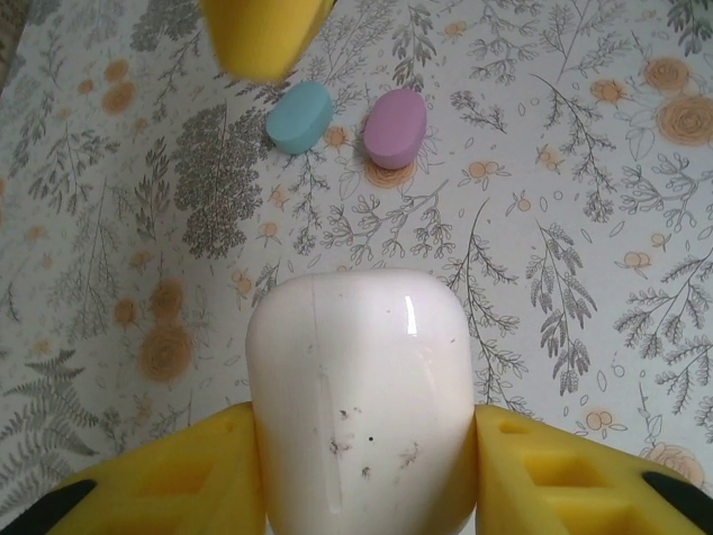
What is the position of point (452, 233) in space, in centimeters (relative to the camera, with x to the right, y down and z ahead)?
(6.6, -2.4, 30.2)

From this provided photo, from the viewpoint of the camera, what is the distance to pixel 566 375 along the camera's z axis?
25.3 centimetres

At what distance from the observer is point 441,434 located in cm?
8.0

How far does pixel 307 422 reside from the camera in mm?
78

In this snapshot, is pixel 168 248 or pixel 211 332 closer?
pixel 211 332

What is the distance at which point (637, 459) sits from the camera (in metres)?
0.065

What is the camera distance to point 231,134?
0.388m

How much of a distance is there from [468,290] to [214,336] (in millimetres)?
185

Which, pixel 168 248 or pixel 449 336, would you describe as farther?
pixel 168 248

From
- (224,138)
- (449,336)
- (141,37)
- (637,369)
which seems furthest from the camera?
(141,37)

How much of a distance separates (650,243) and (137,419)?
1.198ft

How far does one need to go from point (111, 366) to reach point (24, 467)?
95 millimetres

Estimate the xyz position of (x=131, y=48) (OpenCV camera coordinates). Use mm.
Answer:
(-243, -235, 469)

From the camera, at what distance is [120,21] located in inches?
19.35

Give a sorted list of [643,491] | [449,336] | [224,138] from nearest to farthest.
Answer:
[643,491] → [449,336] → [224,138]

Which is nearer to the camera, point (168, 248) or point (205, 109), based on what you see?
point (168, 248)

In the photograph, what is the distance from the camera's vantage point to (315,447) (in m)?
0.078

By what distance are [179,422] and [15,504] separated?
140 mm

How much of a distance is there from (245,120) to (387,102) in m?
0.138

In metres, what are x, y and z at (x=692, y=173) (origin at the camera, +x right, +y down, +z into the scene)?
(0.213, -0.060, 0.274)

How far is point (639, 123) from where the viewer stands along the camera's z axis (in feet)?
0.965

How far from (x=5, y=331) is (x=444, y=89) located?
0.424 meters

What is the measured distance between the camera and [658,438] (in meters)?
0.231
